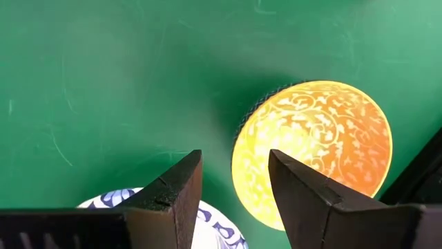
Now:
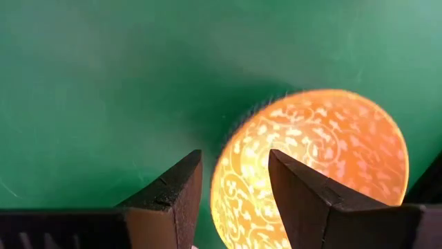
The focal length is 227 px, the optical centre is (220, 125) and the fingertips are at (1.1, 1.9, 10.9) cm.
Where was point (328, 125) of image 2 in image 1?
[327, 111]
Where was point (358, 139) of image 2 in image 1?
[353, 122]
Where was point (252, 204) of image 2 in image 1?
[263, 179]
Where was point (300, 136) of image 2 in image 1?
[304, 121]
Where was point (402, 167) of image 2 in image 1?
[387, 143]
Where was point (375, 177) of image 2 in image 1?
[366, 153]
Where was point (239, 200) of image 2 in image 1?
[253, 174]
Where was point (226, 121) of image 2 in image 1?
[242, 107]
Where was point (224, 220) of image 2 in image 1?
[242, 188]
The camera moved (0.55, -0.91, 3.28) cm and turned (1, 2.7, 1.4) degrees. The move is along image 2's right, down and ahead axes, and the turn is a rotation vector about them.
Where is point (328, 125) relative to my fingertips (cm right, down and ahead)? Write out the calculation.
In image 1: (327, 111)
Lens distortion: small
Without the rotation = (327, 111) rotated by (-1, -2.7, -1.4) degrees = (314, 113)
Parallax in x = 314 - 328 = -14 px
Pixels from centre = 314 - 220 = 94 px
Depth = (focal length * move right - pixels from centre * move ahead) / parallax = (227 * 0.55 - 94 * 3.28) / (-14) = (124.85 - 308.32) / (-14) = -183.47 / (-14) = 13.1 cm
Right of the camera = (x - centre x) * depth / focal length = (328 - 220) * 13.1 / 227 = 6.2 cm
Down from the camera = (y - centre y) * depth / focal length = (125 - 125) * 13.1 / 227 = 0.0 cm
Offset = (right, down, depth) - fingertips = (6.2, 0.0, 13.1) - (1.1, 1.9, 10.9) = (5.1, -1.9, 2.2) cm
Between the fingers? no
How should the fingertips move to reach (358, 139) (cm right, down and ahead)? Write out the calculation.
In image 1: (353, 122)
Lens distortion: small
Without the rotation = (353, 122) rotated by (-1, -2.7, -1.4) degrees = (339, 123)
Parallax in x = 339 - 358 = -19 px
Pixels from centre = 339 - 220 = 119 px
Depth = (focal length * move right - pixels from centre * move ahead) / parallax = (227 * 0.55 - 119 * 3.28) / (-19) = (124.85 - 390.32) / (-19) = -265.47 / (-19) = 14.0 cm
Right of the camera: about 8.7 cm
Down from the camera: about 0.8 cm
Offset = (right, down, depth) - fingertips = (8.7, 0.8, 14.0) - (1.1, 1.9, 10.9) = (7.6, -1.1, 3.1) cm
Between the fingers? no
